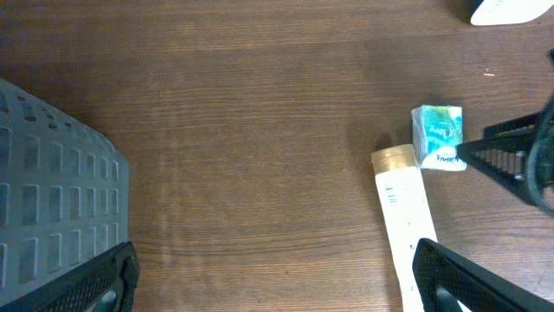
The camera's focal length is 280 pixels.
Prompt: Horizontal alignment with the grey perforated basket @ [64, 168] requires moving which way, left or right?
Response: Left

Prompt: how far till the fingertips are even with the grey perforated basket @ [64, 168]
Response: 12.3 cm

